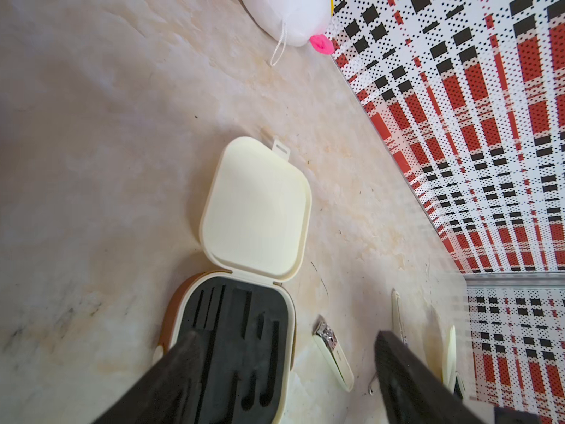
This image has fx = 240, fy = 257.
point column 450, row 166 camera range	56.6 centimetres
the tray at column 235, row 337 camera range	18.1 centimetres
the cream clipper at column 333, row 352 camera range	25.7 centimetres
point column 441, row 109 camera range	47.0 centimetres
point column 549, row 281 camera range	69.8 centimetres
point column 4, row 300 camera range	11.5 centimetres
